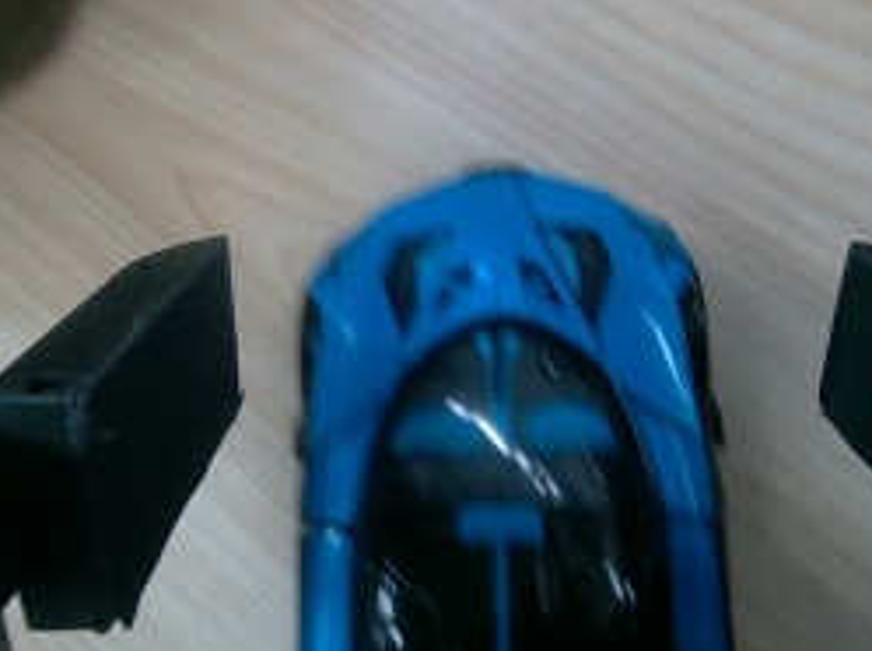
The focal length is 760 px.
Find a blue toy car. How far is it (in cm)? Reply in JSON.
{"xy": [513, 505], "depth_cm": 10.6}
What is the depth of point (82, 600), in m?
0.066
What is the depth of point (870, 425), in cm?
8.8
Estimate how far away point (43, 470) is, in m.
0.063
